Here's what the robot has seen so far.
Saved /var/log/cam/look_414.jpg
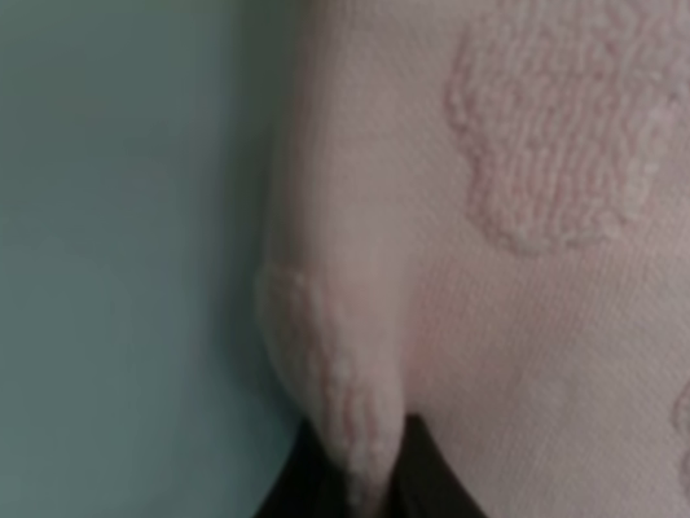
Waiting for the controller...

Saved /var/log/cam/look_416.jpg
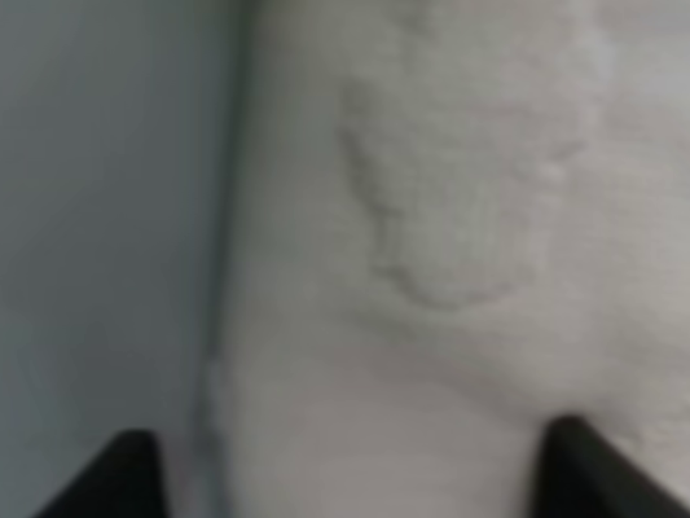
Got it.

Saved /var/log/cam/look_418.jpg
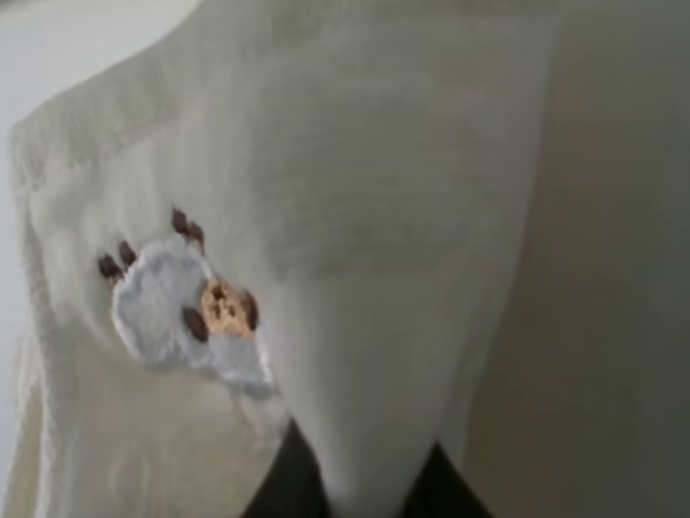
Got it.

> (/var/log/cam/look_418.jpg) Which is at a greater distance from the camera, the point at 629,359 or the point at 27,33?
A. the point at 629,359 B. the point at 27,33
B
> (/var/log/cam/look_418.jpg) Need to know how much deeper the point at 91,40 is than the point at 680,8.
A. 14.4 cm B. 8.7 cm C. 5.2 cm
A
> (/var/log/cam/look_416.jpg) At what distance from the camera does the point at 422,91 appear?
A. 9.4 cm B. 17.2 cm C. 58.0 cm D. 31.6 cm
A
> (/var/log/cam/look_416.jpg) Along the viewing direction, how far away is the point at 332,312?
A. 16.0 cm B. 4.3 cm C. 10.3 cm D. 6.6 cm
C
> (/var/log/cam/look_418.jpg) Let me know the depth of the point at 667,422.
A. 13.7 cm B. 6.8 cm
A
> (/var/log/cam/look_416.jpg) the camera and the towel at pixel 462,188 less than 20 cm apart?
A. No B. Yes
B
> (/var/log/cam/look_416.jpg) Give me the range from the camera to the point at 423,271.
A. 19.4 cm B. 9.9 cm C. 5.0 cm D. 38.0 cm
B
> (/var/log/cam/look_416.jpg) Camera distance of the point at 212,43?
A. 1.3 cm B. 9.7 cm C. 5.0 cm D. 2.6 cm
B
